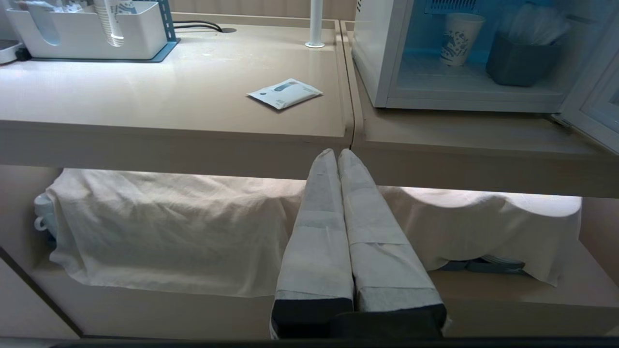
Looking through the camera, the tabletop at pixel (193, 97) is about 0.624 meters away.
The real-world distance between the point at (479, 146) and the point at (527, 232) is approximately 0.423 meters.
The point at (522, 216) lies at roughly 0.776 meters from the camera.
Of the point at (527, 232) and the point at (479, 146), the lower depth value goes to the point at (479, 146).
